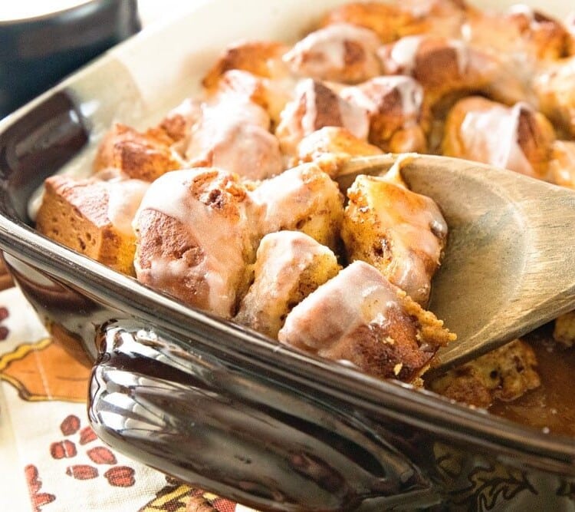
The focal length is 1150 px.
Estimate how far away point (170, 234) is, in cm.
30.1
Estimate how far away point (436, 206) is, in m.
0.331
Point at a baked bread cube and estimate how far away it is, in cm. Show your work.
Pixel: (366, 325)
Edge pixels: (294, 308), (445, 344)
Span in pixels = √((445 − 294)² + (344 − 308)²) = 155 px
Real span ≈ 3.8 cm
Depth = focal length × real span / span in pixels = 1150 × 3.8 / 155 = 28.2 cm
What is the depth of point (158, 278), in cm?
29.9
